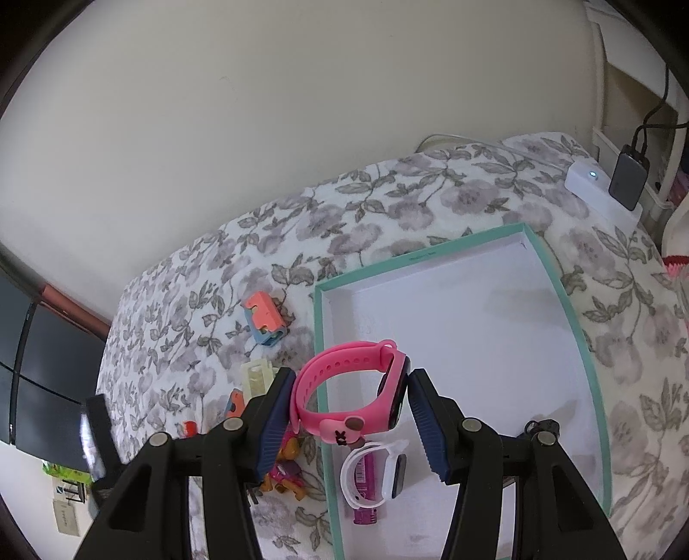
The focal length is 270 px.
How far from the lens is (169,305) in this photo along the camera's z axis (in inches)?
18.08

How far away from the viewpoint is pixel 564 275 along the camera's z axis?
0.20 metres

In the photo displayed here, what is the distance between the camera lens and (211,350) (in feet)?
1.12

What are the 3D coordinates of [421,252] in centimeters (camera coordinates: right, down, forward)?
(6.9, -5.0, 24.6)

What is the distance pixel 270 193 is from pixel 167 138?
24.6cm

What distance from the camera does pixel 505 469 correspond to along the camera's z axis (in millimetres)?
57

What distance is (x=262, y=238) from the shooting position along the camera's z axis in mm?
407

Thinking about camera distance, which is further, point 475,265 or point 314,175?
point 314,175

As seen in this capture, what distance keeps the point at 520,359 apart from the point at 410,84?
1.271 ft

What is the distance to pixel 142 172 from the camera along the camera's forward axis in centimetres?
38.2

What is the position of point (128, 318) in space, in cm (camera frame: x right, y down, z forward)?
(-61.8, 4.1, 55.3)

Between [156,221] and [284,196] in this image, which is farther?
[156,221]

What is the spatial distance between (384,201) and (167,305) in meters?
0.47

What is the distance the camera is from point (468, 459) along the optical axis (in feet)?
0.20

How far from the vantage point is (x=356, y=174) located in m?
0.39

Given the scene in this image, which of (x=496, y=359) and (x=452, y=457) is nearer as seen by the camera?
(x=452, y=457)

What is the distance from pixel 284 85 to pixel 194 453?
438mm
